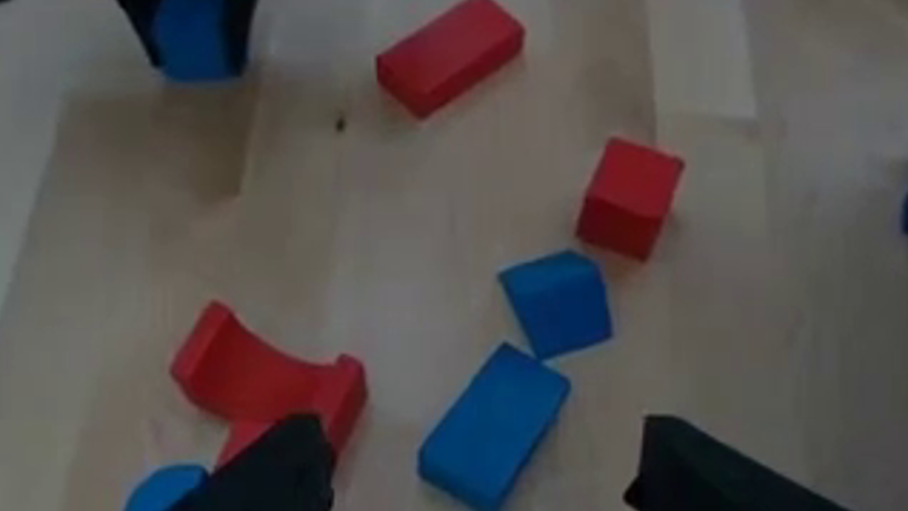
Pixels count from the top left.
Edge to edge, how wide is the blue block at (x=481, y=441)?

Approximately 1.2 inches

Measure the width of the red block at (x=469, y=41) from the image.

Approximately 1.3 inches

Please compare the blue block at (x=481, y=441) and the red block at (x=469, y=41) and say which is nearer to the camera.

The blue block

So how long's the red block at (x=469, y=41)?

Approximately 2.5 inches

